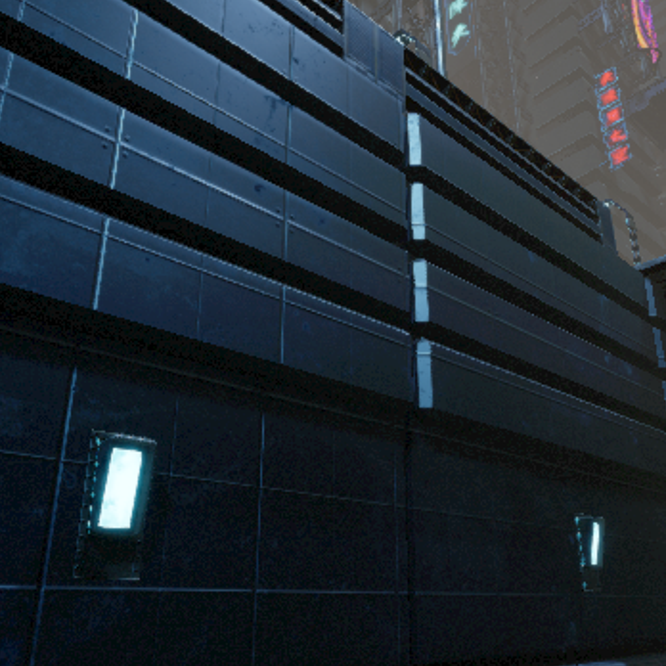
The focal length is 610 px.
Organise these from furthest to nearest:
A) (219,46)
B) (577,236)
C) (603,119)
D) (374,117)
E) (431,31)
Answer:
1. (603,119)
2. (431,31)
3. (577,236)
4. (374,117)
5. (219,46)

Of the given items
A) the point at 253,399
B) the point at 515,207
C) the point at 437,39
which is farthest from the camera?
the point at 437,39

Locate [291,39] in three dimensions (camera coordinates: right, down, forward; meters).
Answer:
(-0.42, -2.79, 6.11)

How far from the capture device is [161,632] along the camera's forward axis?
3745mm

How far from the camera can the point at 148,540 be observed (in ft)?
12.7

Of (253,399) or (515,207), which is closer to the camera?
(253,399)

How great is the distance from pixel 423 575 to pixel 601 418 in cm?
404

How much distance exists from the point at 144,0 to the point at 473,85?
185ft

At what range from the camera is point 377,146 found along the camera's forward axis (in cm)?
667

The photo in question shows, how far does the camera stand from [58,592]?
11.2 feet

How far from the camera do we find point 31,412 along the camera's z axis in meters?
3.64

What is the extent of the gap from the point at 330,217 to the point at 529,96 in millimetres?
50908

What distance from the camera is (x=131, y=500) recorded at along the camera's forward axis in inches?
149

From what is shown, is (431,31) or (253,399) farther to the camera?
(431,31)

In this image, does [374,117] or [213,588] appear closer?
[213,588]

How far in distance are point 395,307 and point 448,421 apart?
128cm

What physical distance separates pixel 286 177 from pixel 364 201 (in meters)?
0.92

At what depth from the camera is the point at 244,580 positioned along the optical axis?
4.25 meters

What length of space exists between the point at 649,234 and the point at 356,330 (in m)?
49.3

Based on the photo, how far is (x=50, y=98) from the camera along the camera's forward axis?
13.6 feet

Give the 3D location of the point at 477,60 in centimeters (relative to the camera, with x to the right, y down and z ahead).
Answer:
(1178, -2234, 5342)

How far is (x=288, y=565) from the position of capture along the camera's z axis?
14.9 feet

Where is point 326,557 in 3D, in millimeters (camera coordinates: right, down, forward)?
(-65, 1822, 4799)
